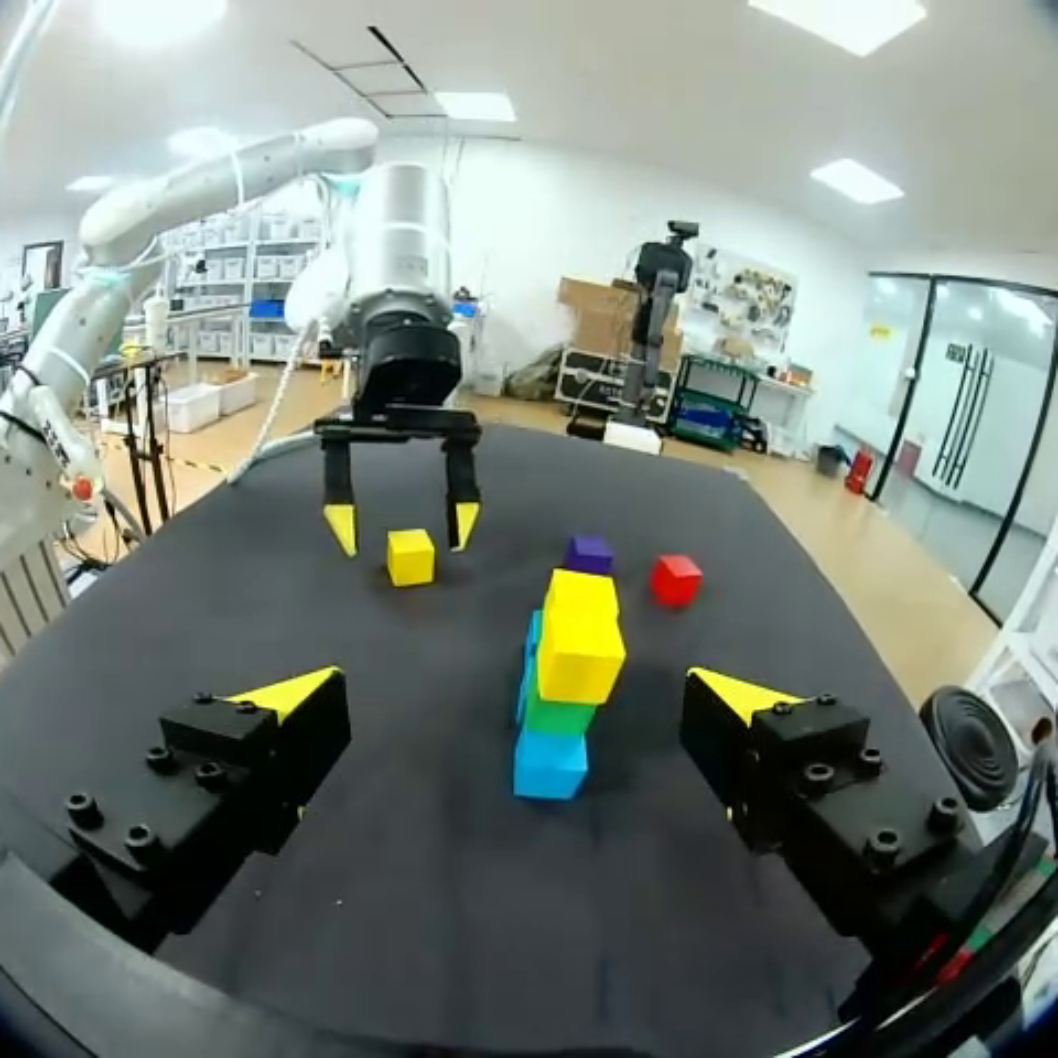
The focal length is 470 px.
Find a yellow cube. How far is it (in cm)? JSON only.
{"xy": [408, 545], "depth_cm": 33.4}
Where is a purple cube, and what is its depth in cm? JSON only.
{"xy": [589, 552], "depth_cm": 37.5}
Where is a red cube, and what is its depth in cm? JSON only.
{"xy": [677, 578], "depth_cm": 36.3}
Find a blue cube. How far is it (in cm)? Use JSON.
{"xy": [549, 761], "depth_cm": 19.2}
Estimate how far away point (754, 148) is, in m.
2.716
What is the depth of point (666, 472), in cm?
67.0
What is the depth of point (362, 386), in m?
0.318
